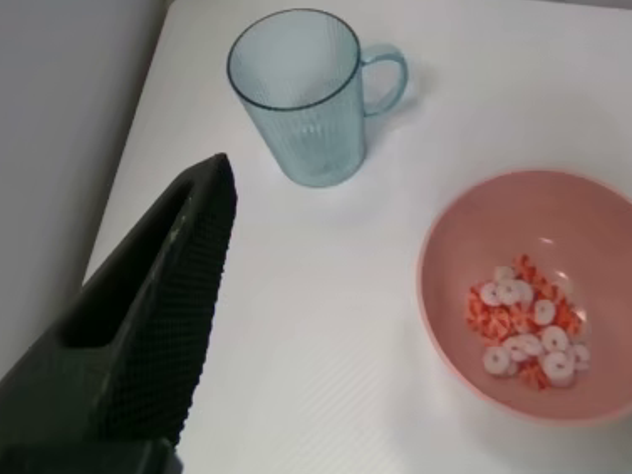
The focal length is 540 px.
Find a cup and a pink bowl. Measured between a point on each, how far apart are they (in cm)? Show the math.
Cup: at (297, 57), depth ~ 38.7 cm
Pink bowl: at (550, 216), depth ~ 35.7 cm
Gap across the image ~ 20.6 cm
Depth gap = 38.7 - 35.7 = 3.0 cm
Distance = sqrt(gap across the image**2 + depth gap**2) = sqrt(20.6**2 + 3.0**2) = 20.8 cm
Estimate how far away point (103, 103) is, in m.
0.45
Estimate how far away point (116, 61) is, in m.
0.47
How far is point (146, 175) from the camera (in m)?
0.43
